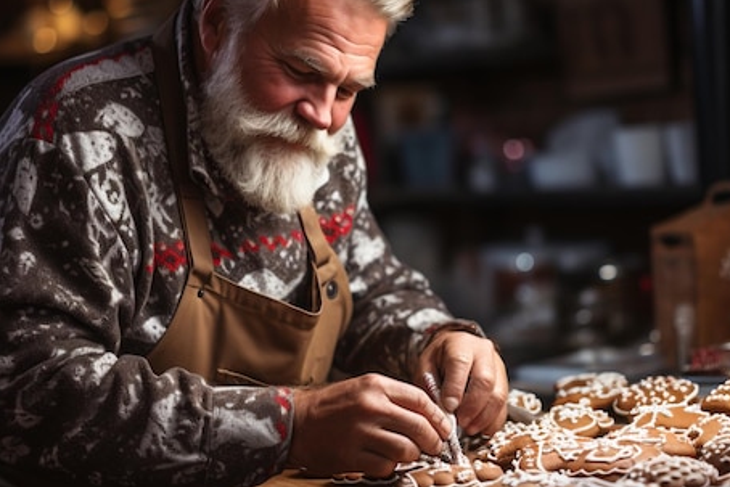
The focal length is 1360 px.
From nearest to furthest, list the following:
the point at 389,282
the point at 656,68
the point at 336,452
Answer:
the point at 336,452, the point at 389,282, the point at 656,68

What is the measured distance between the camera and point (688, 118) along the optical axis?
16.5 feet

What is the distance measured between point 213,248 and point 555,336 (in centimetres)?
253

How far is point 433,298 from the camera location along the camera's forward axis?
2.77 metres

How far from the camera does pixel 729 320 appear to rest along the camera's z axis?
3.31 metres

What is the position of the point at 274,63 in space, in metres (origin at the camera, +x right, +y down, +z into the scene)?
(-0.16, -0.32, 2.43)

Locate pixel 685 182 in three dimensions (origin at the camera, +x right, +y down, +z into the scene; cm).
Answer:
(110, -21, 469)

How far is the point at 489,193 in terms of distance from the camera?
5.44 metres

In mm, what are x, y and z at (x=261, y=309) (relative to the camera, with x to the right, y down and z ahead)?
(-186, 118, 2454)

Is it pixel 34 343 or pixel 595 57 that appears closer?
pixel 34 343

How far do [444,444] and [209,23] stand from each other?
93 centimetres

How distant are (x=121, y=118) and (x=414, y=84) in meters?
3.80

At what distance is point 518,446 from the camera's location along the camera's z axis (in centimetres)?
219

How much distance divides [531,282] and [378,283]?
2.52m

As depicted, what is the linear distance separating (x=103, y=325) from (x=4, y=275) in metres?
0.18

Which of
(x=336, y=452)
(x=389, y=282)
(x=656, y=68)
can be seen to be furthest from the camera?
(x=656, y=68)

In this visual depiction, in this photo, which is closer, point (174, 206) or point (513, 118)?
point (174, 206)

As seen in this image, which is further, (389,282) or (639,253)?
(639,253)

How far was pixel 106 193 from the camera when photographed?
2.30 m

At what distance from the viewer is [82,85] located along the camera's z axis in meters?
2.41

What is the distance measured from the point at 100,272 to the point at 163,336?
20 cm

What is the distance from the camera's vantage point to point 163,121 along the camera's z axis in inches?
97.4

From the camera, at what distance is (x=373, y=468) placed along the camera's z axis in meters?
2.06
